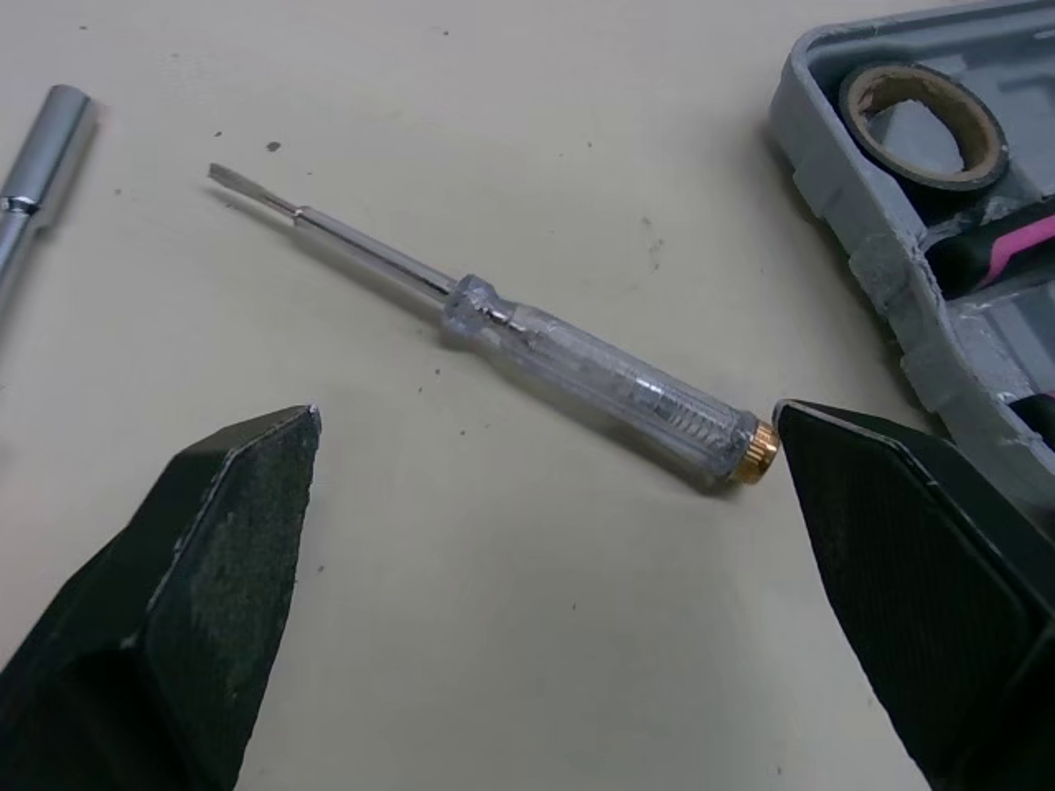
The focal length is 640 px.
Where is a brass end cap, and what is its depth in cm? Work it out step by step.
Position in the image: (764, 445)
Opposite edges: (745, 483), (772, 428)
Apparent size = √((772 - 745)² + (483 - 428)²) = 61 px
Real size ≈ 1.2 cm
Distance = focal length × real size / apparent size = 640 × 1.2 / 61 = 12.6 cm
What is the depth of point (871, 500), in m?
0.074
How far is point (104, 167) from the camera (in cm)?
14.4
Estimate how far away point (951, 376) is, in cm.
12.8
